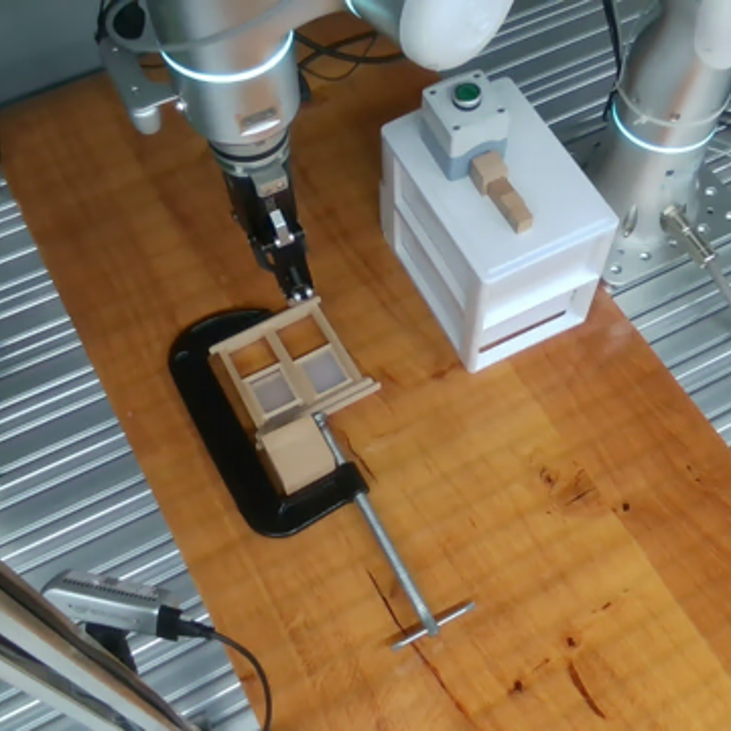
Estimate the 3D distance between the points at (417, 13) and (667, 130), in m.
0.521
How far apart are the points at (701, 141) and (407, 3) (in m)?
0.573
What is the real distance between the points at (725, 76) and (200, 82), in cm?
57.8
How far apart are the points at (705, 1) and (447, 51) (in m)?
0.370
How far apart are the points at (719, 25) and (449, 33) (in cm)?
39.7
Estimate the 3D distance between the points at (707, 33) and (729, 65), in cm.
7.8
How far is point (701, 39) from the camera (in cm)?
93.2
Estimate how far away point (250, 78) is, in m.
0.699
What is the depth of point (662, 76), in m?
0.998
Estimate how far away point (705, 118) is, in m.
1.047
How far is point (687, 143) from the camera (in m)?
1.076
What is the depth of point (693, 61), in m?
0.965
